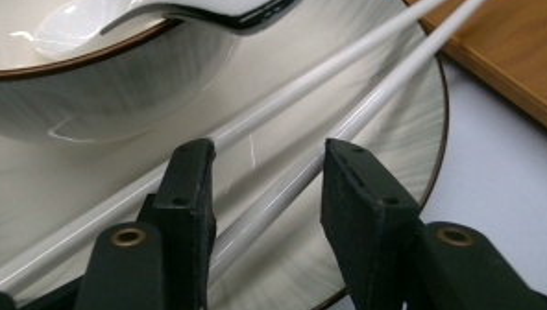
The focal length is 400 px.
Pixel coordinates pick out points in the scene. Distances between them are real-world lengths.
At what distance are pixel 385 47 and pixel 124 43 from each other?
10.5 cm

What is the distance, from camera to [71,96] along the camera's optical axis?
0.085 metres

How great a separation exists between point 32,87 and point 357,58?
113 mm

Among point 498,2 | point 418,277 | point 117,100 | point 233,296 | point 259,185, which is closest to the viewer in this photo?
point 418,277

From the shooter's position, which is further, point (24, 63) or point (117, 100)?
point (24, 63)

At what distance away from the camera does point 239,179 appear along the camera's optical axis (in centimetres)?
14.1

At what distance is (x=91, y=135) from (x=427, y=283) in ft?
0.282

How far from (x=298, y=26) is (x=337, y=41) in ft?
0.062

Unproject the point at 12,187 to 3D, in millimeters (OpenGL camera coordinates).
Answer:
(-93, -12, -132)

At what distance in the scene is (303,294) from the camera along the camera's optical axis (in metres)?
0.104

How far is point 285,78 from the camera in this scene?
0.163 meters

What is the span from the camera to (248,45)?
171mm

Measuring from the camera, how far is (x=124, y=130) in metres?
0.106

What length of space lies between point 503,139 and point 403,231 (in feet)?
0.358

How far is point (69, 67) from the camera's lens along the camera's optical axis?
77 millimetres

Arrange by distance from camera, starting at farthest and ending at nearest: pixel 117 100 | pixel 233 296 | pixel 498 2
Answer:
pixel 498 2 → pixel 233 296 → pixel 117 100

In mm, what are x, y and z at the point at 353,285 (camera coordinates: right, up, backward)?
(15, -26, -81)

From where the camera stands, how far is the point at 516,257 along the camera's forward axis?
0.136 m

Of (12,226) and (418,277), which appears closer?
(418,277)

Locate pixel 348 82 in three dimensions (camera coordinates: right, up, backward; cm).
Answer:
(2.9, 2.8, -16.0)

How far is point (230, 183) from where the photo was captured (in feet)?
0.458

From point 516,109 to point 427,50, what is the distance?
0.052 metres

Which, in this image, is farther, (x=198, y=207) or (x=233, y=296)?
(x=233, y=296)
